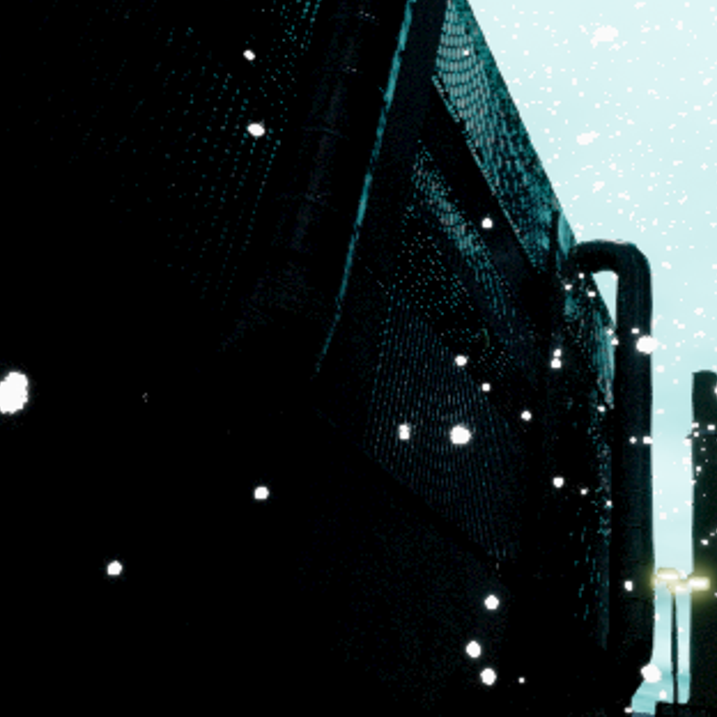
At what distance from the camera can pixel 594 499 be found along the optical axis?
19.6 m

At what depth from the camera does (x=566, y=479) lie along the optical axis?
59.5 ft

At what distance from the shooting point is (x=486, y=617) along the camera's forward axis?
516 inches

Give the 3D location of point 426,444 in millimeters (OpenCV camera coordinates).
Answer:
(1110, 1381, 11761)

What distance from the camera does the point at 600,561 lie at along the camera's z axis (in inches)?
793

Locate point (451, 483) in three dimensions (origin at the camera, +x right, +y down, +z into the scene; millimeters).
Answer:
(1602, 2121, 12422)

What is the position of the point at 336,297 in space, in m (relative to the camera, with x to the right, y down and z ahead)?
(-0.18, -0.53, 6.37)

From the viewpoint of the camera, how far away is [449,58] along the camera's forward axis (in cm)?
1426

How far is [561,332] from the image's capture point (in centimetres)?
1833

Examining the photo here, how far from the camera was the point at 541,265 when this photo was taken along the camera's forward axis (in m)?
18.1

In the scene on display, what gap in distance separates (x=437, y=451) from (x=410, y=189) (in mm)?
4361

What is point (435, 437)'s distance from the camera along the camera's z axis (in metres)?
12.1
